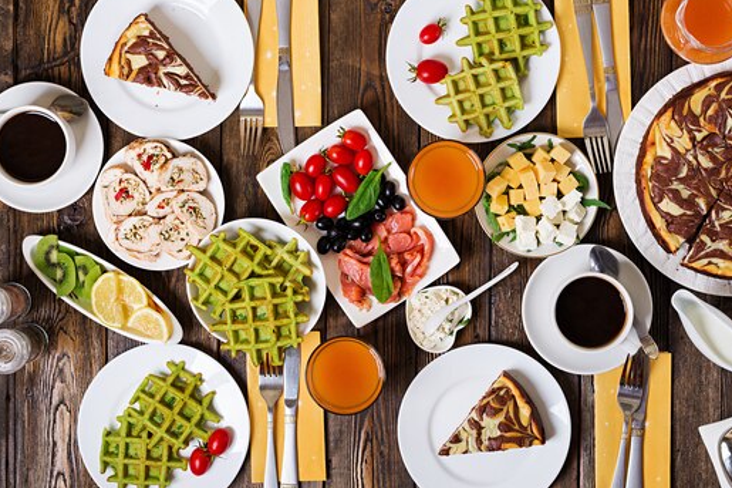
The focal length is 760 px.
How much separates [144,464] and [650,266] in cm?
162

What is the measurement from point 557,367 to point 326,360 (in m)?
0.68

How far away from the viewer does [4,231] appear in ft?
7.90

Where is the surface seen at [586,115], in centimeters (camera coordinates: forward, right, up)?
(225, 66, 38)

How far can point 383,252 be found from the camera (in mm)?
2172

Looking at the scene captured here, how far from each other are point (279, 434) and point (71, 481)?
676 mm

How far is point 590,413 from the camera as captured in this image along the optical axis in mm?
2270

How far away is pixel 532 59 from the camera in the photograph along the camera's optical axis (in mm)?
2237

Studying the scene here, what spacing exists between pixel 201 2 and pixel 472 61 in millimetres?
839

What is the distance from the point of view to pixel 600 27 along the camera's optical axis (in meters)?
2.24

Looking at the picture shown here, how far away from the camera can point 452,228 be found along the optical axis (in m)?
2.30

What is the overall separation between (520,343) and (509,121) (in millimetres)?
664

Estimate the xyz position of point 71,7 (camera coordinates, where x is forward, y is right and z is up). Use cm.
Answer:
(240, -91, 73)

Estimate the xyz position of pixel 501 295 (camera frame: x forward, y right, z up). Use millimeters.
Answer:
(2291, 409, -155)

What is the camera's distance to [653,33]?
228 cm

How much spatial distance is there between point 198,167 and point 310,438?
2.88 feet

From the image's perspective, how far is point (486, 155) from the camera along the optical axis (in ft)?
7.45

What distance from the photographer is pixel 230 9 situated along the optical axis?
2.30 metres
